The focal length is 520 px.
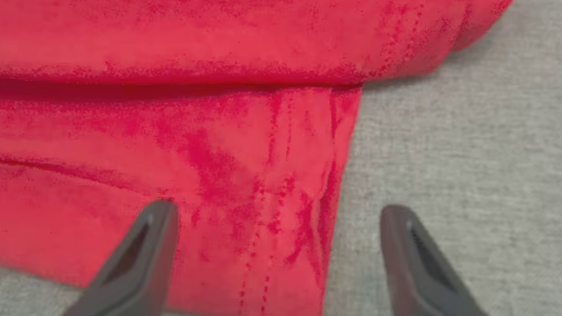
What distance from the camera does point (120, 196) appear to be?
12.9cm

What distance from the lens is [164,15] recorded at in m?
0.147

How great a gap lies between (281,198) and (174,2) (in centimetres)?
6.4

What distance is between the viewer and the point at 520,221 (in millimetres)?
127

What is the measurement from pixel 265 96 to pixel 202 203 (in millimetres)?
36

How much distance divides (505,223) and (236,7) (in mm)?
92

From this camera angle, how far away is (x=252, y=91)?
0.145 meters

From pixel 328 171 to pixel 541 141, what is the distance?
2.36 inches

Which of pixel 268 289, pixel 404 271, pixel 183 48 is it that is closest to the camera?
pixel 404 271

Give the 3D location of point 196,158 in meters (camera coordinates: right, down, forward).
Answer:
(-0.022, 0.000, 0.136)

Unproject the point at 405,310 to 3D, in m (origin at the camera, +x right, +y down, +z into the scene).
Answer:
(0.021, 0.026, 0.085)

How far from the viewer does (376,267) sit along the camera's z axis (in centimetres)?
12.3

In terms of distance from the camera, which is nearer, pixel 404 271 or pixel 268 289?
pixel 404 271

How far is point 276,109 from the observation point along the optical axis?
142 millimetres

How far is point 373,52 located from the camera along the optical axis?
0.463 feet

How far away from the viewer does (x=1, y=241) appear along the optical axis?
12.8 cm

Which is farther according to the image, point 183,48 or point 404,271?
point 183,48

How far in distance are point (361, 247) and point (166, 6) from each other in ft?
0.280

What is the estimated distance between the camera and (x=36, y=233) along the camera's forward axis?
12.8 cm

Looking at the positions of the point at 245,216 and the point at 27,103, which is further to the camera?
the point at 27,103

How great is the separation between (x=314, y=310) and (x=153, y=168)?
5.5cm

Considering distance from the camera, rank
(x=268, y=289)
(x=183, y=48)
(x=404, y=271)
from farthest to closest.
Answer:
(x=183, y=48)
(x=268, y=289)
(x=404, y=271)

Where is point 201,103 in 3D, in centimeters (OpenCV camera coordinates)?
(-2.2, -1.5, 14.5)
